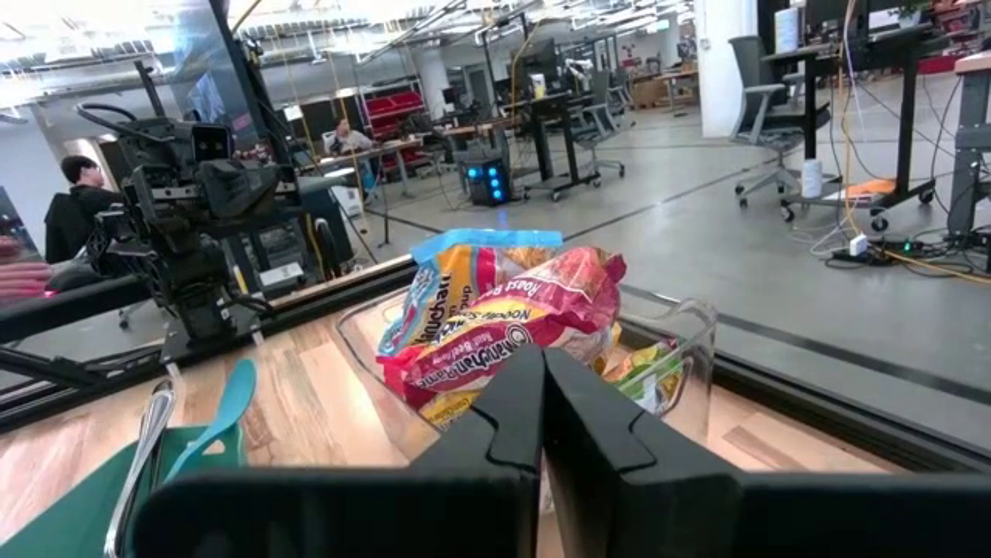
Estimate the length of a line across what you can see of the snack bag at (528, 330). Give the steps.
Physical span ≈ 15.1 cm
Edge pixels: (399, 393), (617, 288)
Apparent span = √((617 - 399)² + (393 - 288)²) = 242 px
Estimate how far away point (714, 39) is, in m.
4.64
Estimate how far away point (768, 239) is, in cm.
296.7
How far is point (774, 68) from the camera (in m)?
3.65
